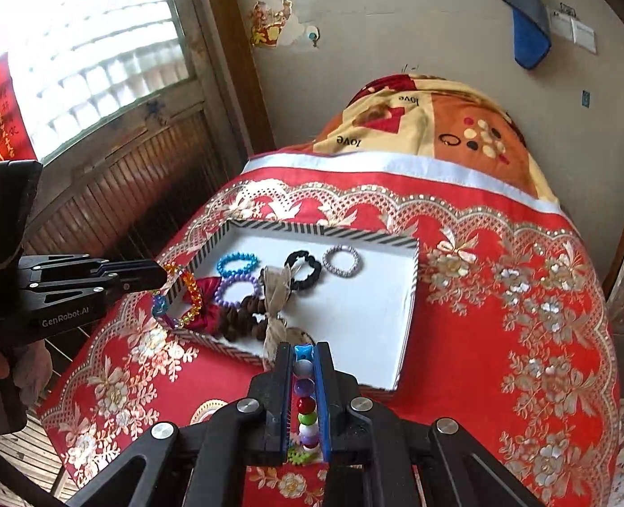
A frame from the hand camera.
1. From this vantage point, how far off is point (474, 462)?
4.4 cm.
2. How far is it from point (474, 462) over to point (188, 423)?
31.5 cm.
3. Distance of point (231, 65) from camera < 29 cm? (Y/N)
N.
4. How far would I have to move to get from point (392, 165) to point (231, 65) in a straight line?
60.9 cm.
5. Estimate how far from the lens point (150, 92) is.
51.6 cm.
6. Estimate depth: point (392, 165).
49.9 cm.
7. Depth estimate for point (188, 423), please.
25.4 cm.
